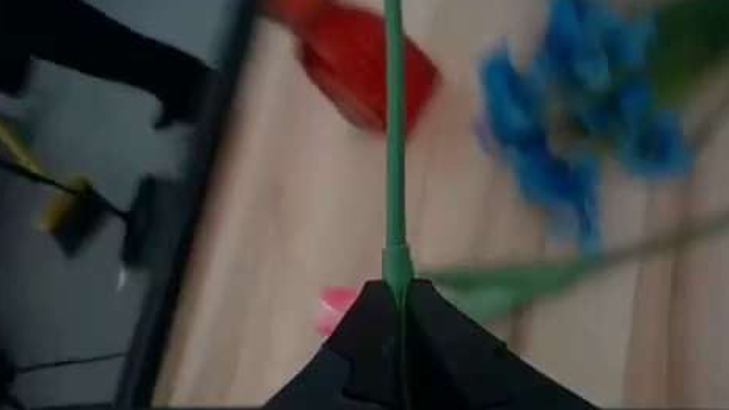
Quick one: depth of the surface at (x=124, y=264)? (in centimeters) I'd say 171 cm.
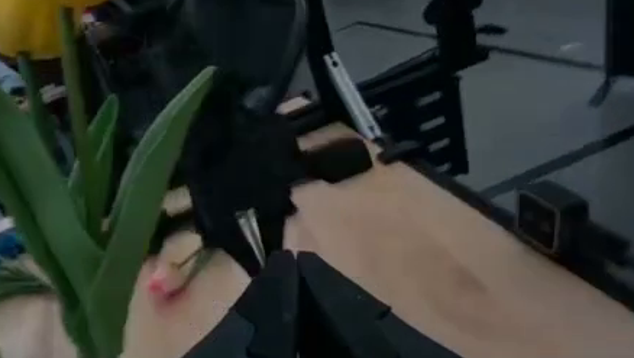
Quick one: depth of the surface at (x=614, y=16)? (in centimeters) I'd say 231 cm.
